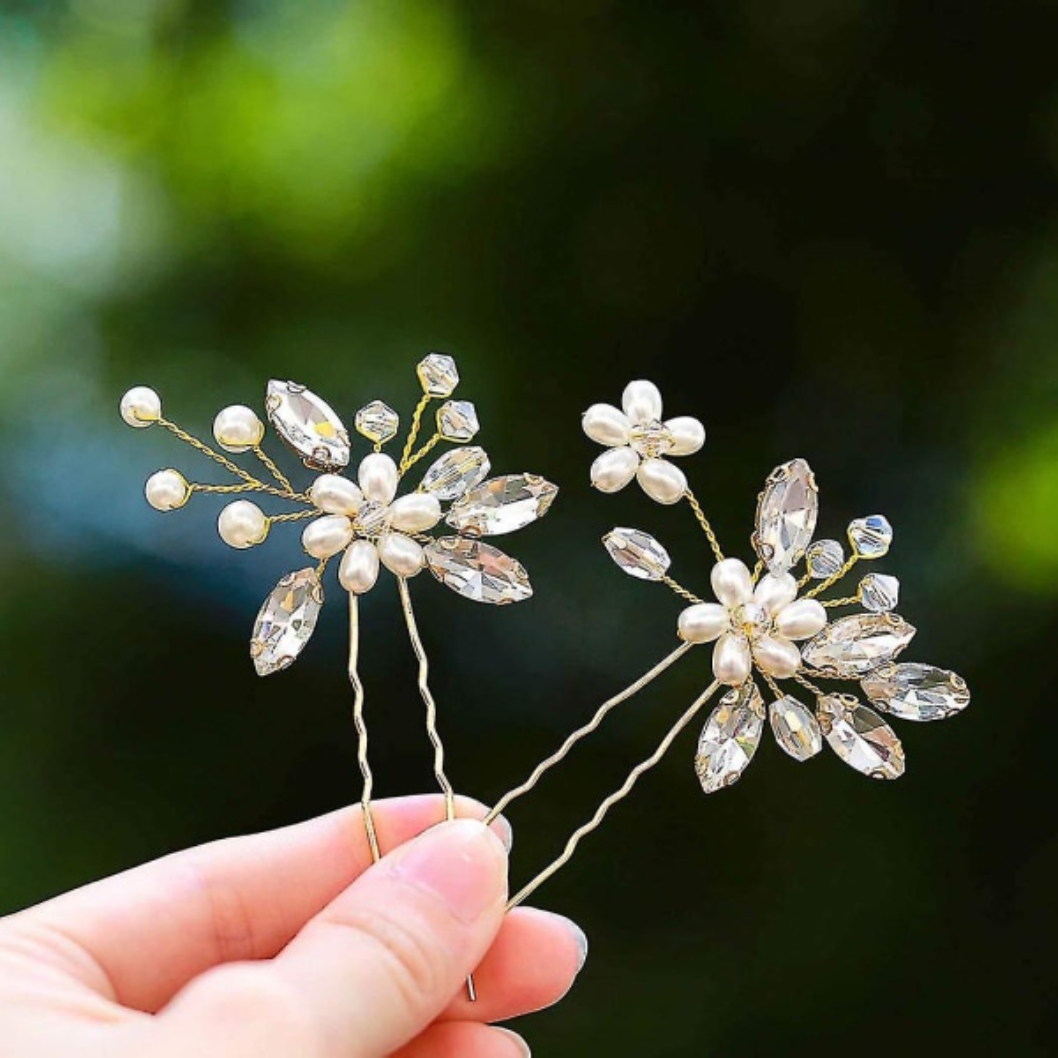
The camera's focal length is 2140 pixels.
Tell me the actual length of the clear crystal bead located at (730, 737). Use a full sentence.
The physical length of the clear crystal bead located at (730, 737) comes to roughly 0.6 inches.

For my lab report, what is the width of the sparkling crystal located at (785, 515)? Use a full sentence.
A gripper closing on the sparkling crystal located at (785, 515) needs an opening of about 0.3 inches.

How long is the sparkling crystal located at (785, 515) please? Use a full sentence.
The estimated length of the sparkling crystal located at (785, 515) is 0.6 inches.

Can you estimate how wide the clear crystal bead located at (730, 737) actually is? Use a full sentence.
To fit around the clear crystal bead located at (730, 737), the fingers should spread 0.3 inches.

